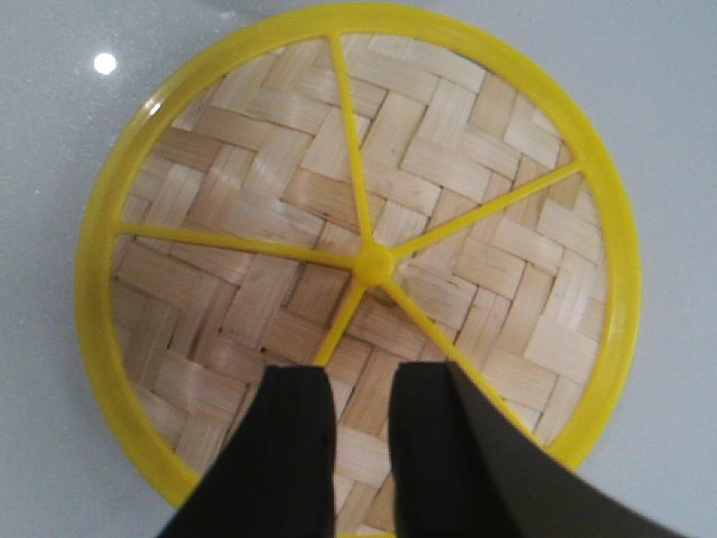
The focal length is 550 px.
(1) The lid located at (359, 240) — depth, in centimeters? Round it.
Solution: Around 19 centimeters.
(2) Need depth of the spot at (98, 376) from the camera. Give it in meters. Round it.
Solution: Looks like 0.20 meters.
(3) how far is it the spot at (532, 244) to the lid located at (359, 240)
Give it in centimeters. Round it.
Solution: 7 centimeters or so.
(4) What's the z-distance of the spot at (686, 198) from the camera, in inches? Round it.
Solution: The spot at (686, 198) sits about 10 inches away.
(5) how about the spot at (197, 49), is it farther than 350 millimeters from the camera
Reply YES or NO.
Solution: NO
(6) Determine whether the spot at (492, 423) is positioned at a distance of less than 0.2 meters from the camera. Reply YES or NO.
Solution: YES
